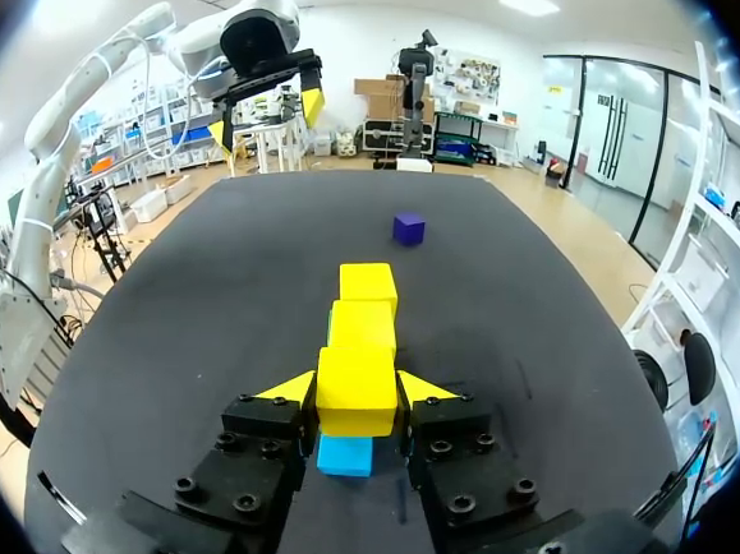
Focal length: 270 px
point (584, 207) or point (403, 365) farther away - Point (584, 207).
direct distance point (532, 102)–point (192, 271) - 525 cm.
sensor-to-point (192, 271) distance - 29 cm.
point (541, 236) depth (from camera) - 39 cm.
